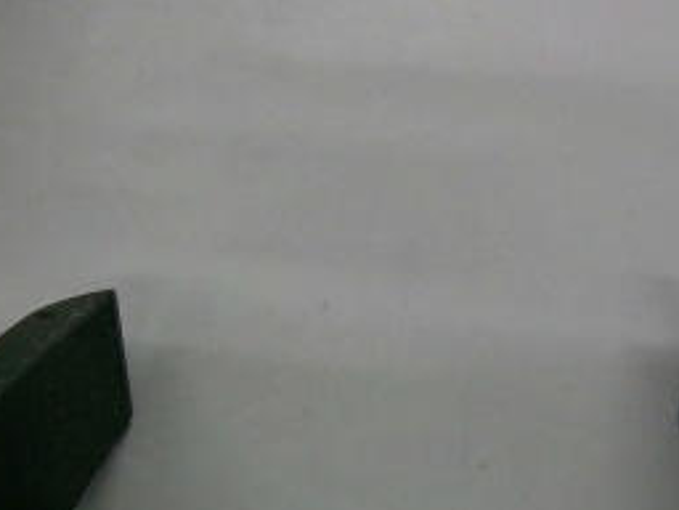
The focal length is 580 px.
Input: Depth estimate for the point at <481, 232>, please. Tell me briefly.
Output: The distance from the camera to the point at <481, 232> is 15.3 centimeters.
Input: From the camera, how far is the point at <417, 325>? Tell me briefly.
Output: The distance between the lens and the point at <417, 325> is 14.1 centimeters.
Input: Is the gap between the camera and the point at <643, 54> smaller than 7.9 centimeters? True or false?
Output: False
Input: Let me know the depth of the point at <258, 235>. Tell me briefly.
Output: The point at <258, 235> has a depth from the camera of 15.4 centimeters.
